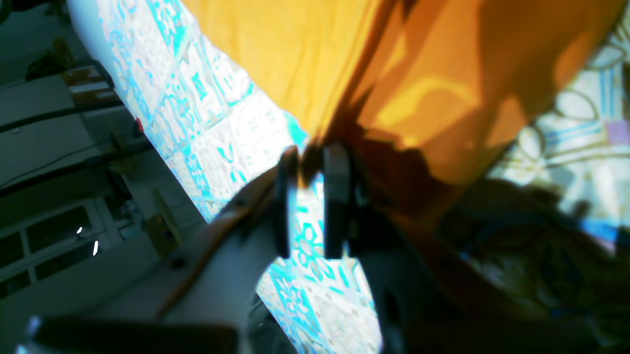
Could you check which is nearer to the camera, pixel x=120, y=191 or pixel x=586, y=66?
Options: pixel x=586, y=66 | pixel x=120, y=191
pixel x=586, y=66
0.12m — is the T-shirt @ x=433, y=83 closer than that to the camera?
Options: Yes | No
Yes
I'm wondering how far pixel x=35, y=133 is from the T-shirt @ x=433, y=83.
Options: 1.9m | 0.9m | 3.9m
3.9m
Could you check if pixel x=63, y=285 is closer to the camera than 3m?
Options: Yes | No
Yes
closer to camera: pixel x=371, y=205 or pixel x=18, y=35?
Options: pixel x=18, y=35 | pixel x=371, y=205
pixel x=371, y=205
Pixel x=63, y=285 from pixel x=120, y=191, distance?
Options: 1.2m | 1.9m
1.2m
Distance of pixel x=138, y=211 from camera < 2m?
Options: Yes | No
No
